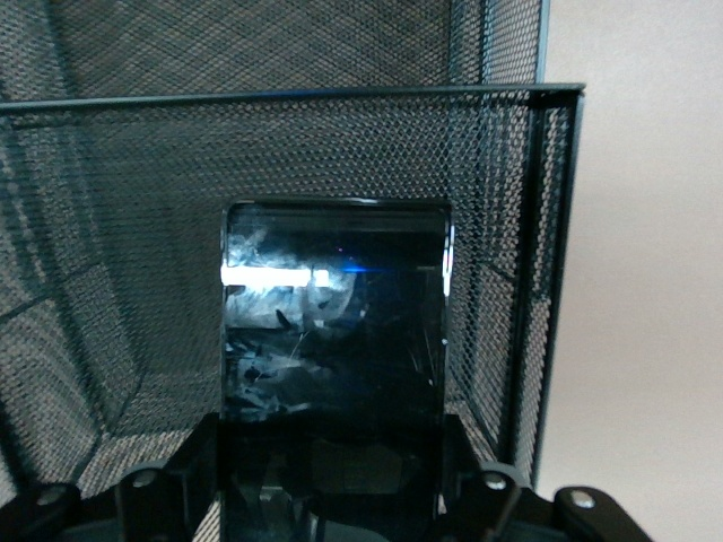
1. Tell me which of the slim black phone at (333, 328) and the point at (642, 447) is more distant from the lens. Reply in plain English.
Between the slim black phone at (333, 328) and the point at (642, 447), the more distant from the lens is the point at (642, 447).
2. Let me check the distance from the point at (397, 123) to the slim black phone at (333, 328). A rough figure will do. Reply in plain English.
The point at (397, 123) and the slim black phone at (333, 328) sit about 194 millimetres from each other.
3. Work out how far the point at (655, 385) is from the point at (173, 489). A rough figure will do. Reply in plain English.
A straight line from the point at (655, 385) to the point at (173, 489) would be 422 millimetres long.
